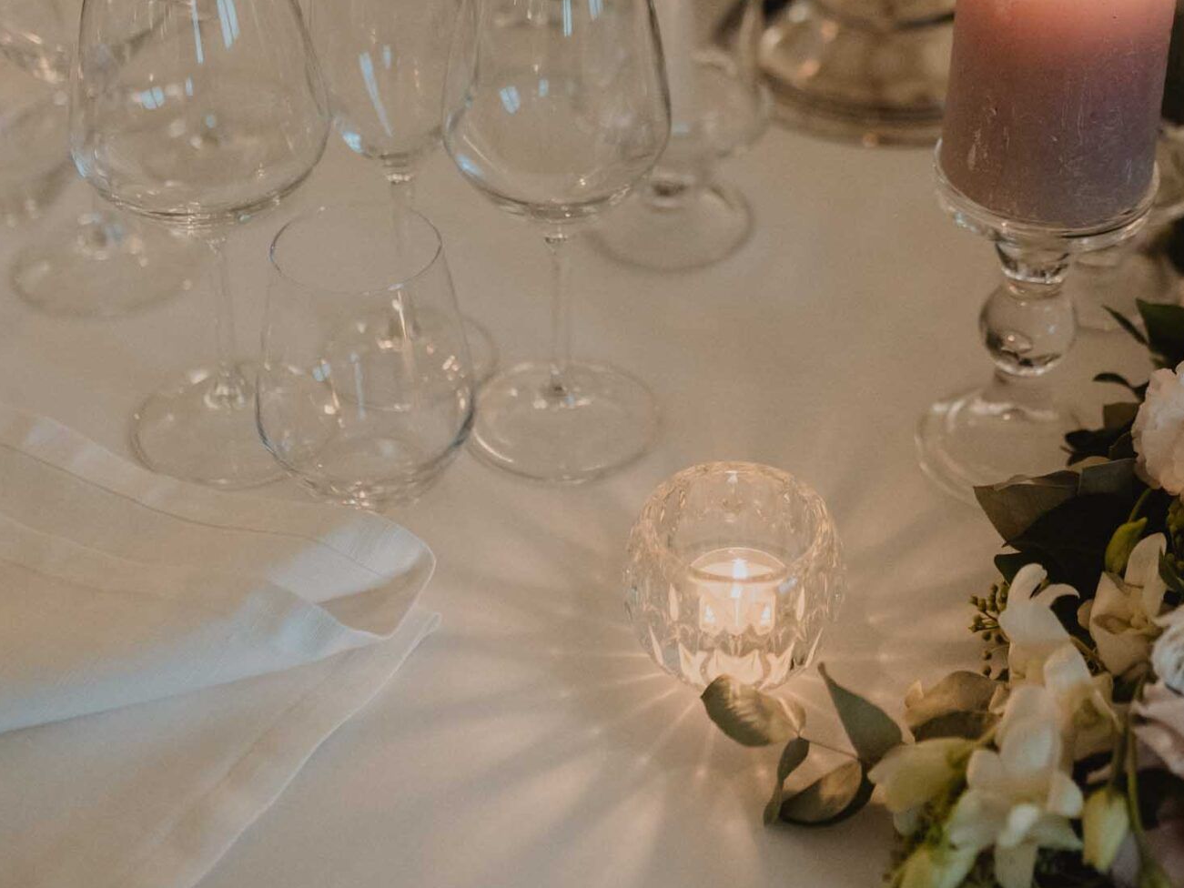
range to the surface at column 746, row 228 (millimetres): 1205
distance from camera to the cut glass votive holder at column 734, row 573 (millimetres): 966
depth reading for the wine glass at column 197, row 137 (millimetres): 1012
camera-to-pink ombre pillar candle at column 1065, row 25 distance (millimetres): 977
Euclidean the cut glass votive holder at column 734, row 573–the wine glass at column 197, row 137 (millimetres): 226
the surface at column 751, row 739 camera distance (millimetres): 930
